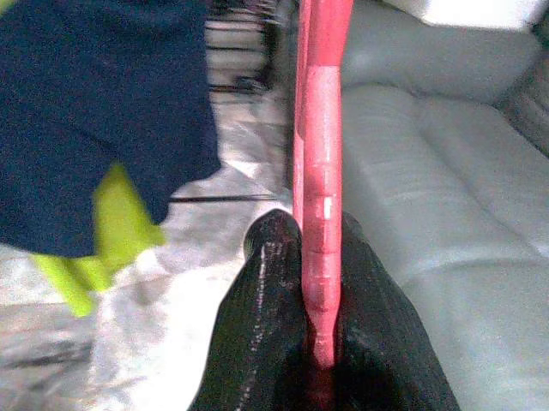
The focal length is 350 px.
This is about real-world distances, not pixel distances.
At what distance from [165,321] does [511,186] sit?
0.894 meters

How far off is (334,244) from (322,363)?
2.1cm

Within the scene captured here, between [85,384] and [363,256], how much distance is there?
3.095 feet

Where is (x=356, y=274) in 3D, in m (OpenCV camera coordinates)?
(0.015, 0.013, 0.064)

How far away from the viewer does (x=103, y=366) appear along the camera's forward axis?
0.822 metres

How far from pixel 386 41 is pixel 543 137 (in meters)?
0.445

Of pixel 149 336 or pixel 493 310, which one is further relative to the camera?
pixel 149 336

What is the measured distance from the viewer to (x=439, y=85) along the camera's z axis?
89.4cm

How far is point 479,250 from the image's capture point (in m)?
0.571

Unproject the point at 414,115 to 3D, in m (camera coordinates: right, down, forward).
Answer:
(0.340, -0.213, 0.836)

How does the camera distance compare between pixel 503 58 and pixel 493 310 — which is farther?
pixel 503 58

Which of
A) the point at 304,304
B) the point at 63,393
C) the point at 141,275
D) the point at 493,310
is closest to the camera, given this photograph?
the point at 304,304

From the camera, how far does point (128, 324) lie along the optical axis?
89.3 cm

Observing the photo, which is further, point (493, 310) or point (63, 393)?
point (63, 393)

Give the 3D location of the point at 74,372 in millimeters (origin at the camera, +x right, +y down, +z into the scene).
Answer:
(-463, 394, 812)

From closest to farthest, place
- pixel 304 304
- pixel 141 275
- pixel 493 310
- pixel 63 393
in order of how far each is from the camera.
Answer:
pixel 304 304
pixel 493 310
pixel 63 393
pixel 141 275

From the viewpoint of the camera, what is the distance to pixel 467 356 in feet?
1.486

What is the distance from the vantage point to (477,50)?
0.860 metres

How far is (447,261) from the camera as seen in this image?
55.5 cm

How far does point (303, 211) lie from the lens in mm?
62

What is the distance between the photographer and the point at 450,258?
0.559 meters

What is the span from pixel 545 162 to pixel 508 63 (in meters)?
0.261
